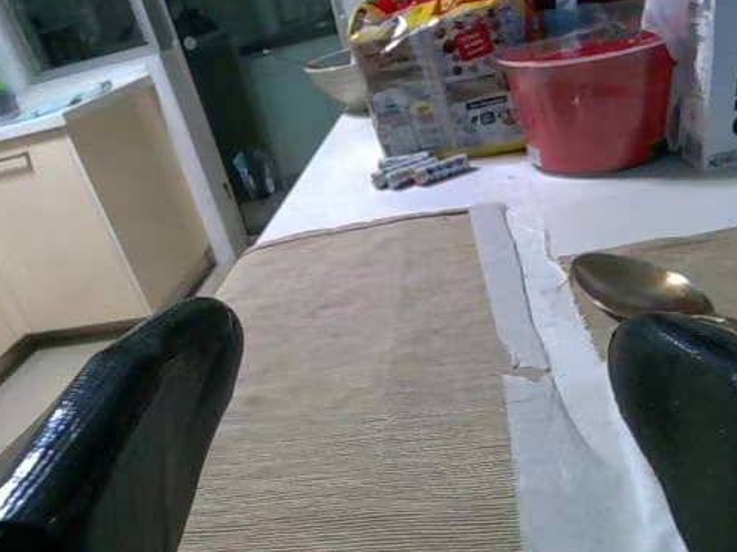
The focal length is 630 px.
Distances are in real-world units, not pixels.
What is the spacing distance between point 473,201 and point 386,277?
4.59 inches

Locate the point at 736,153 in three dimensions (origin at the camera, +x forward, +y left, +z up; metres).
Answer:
(0.379, -0.232, 0.077)

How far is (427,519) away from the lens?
199 millimetres

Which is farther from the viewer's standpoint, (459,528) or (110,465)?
(459,528)

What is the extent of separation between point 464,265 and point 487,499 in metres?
0.172

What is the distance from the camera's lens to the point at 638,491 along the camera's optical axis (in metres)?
0.189

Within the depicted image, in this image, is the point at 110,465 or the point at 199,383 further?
the point at 199,383

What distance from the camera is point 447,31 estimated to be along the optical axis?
48.0 cm

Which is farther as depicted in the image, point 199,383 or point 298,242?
point 298,242

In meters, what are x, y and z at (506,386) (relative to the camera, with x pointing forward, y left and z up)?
(0.249, -0.057, -0.045)

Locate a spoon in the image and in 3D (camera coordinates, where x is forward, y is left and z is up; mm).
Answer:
(639, 291), at (278, -125, -7)

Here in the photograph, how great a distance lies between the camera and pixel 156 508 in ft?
0.242

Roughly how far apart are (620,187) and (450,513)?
28.1cm

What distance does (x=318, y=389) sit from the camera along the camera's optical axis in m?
0.278

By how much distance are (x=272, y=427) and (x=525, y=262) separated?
16.7cm

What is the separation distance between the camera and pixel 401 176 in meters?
0.504

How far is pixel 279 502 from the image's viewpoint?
0.221 m

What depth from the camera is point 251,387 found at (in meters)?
0.292
